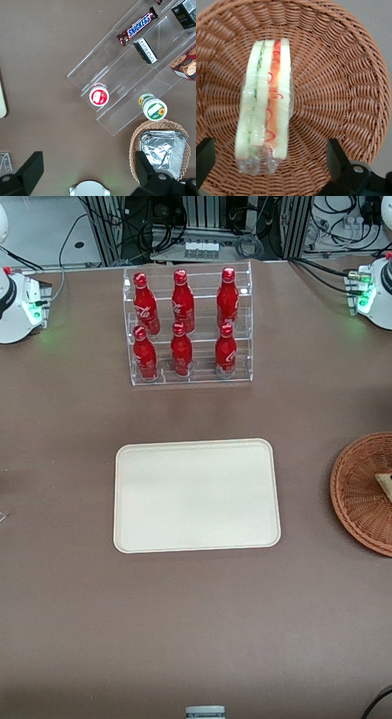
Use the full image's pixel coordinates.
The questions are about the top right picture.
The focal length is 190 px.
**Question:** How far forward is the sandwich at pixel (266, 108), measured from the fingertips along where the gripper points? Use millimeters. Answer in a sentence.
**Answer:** Only counting the approach direction, the sandwich at pixel (266, 108) is forward of the fingertip plane by 22 mm.

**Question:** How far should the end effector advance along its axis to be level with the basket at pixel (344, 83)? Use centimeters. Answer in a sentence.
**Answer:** Moving straight along its axis, the tool tip reaches the level of the basket at pixel (344, 83) after 12.5 cm.

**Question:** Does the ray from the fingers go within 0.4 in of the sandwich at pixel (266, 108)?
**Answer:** No.

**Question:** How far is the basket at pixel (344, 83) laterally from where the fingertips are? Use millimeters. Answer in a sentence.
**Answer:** Relative to the jaws, the side-to-side position of the basket at pixel (344, 83) is 99 mm to the right.

